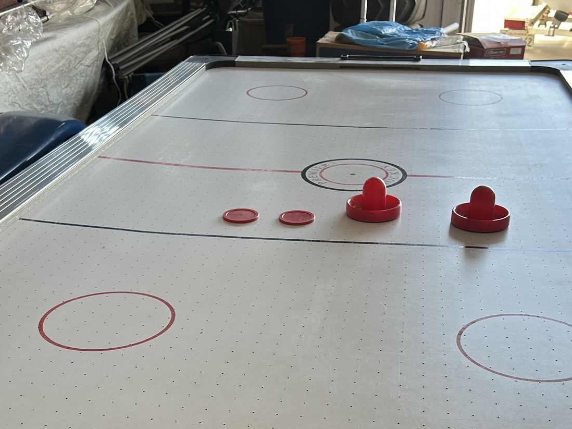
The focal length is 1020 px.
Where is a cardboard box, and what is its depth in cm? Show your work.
Pixel: (494, 46)
Edges: (469, 44), (524, 48)
Span in pixels = √((524 − 469)² + (48 − 44)²) = 55 px
Real span ≈ 20.4 cm
Distance from the camera = focal length × real span / span in pixels = 1020 × 20.4 / 55 = 378.3 cm
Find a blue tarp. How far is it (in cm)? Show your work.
Pixel: (389, 35)
Edges: (339, 34), (443, 35)
Span in pixels = √((443 − 339)² + (35 − 34)²) = 104 px
Real span ≈ 37.0 cm
Distance from the camera = focal length × real span / span in pixels = 1020 × 37.0 / 104 = 362.9 cm
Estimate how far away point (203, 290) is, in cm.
165.2
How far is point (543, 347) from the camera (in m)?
1.53
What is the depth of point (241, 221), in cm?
184.5
